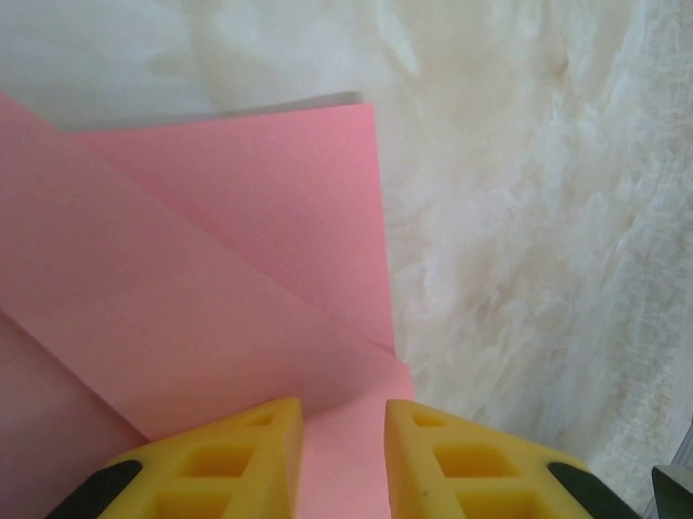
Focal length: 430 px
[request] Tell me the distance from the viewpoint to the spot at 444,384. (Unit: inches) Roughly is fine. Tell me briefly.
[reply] The spot at 444,384 is at a depth of 5 inches.
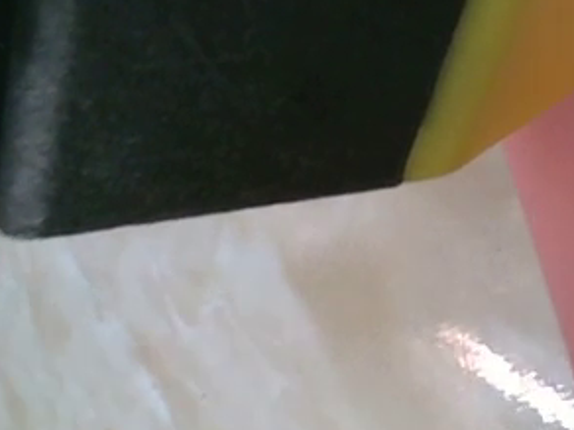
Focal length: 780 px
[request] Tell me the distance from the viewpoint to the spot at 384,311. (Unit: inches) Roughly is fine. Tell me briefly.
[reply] The spot at 384,311 is at a depth of 5 inches.
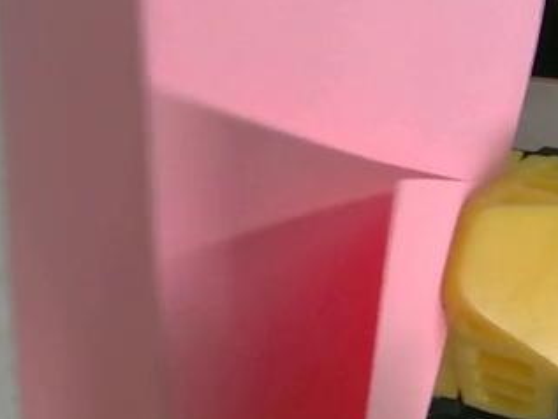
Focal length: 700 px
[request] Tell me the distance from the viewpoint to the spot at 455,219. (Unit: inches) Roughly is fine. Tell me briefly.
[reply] The spot at 455,219 is at a depth of 4 inches.
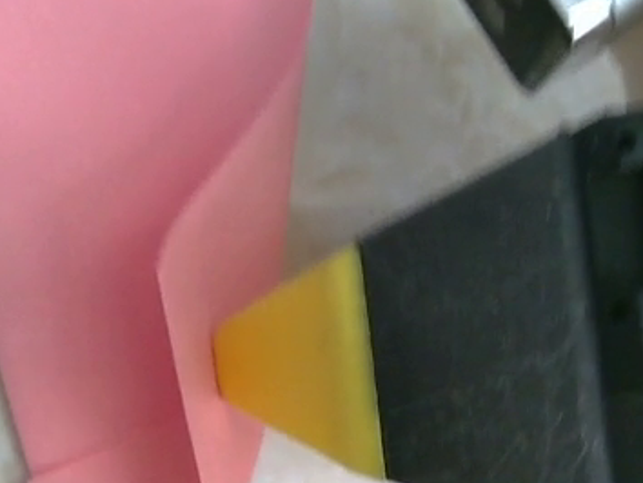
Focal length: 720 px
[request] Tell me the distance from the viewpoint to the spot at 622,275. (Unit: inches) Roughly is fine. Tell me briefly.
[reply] The spot at 622,275 is at a depth of 4 inches.
